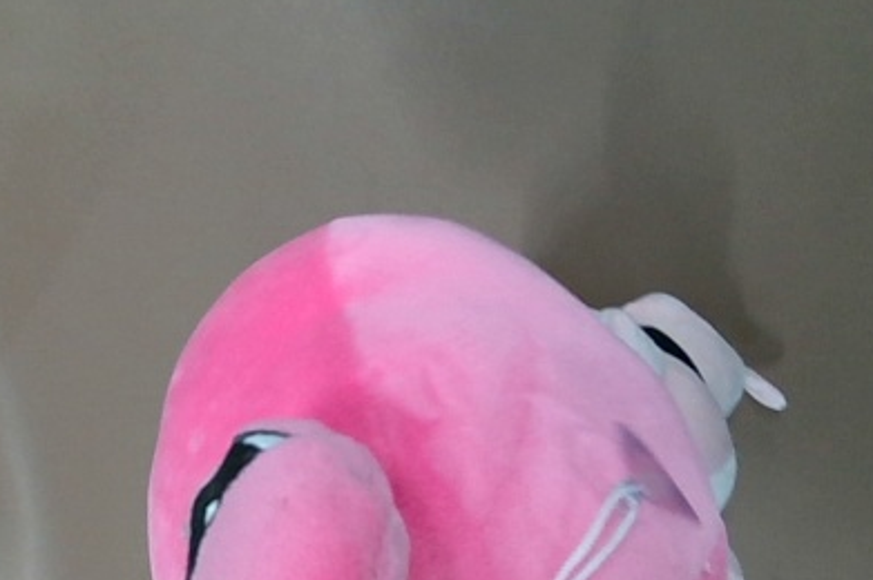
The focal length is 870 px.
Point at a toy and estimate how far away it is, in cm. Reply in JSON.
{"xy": [438, 556], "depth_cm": 17.3}
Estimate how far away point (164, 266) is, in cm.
58.9
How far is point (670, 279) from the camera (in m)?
0.541
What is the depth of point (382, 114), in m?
0.530
